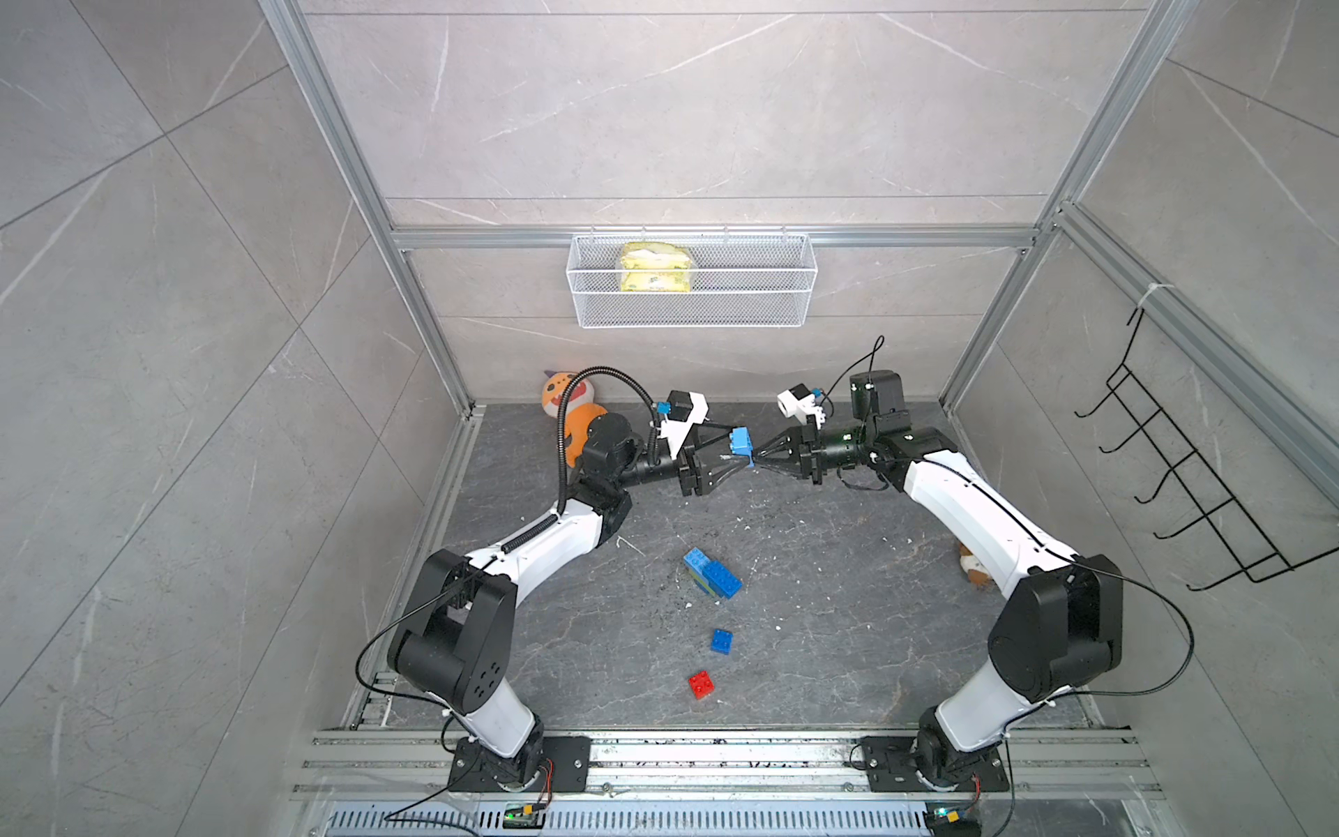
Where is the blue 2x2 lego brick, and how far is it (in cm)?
(722, 642), 85.0 cm
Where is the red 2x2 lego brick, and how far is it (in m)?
(701, 683), 0.812 m
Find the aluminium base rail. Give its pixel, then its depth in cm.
(330, 764), 77.1 cm
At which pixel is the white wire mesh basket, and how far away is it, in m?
(643, 282), 0.883 m
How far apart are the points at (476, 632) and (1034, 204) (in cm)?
110.7
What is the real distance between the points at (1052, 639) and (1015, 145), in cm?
79.8
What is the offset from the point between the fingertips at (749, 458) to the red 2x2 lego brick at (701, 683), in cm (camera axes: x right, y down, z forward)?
-6.7, 36.2, 6.2
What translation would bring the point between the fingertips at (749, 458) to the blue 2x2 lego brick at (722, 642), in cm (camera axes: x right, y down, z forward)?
-3.2, 30.9, 10.0
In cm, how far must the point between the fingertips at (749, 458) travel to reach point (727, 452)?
5.9
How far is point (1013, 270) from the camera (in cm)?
99.4
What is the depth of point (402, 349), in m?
1.022
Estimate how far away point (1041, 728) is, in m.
0.799
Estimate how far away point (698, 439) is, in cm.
76.0
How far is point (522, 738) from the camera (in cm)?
63.6
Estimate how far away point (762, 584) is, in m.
0.939
